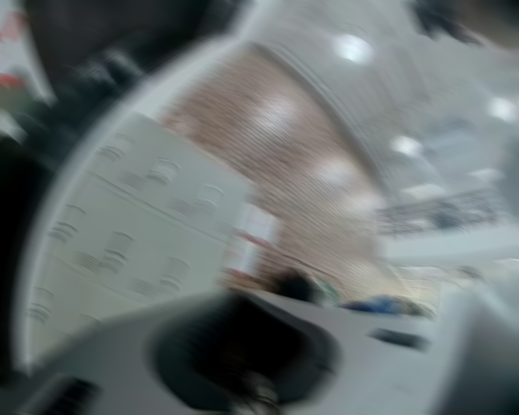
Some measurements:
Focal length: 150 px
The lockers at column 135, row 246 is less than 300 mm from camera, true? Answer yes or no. no
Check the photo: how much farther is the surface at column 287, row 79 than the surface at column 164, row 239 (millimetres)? 1928 mm
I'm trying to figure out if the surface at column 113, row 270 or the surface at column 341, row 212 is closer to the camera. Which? the surface at column 113, row 270
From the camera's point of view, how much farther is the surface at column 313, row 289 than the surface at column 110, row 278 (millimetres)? 738 mm
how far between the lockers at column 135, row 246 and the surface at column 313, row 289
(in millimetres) 1330 mm
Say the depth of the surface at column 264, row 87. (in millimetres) 2071 mm
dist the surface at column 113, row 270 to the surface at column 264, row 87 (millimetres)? 2781 mm
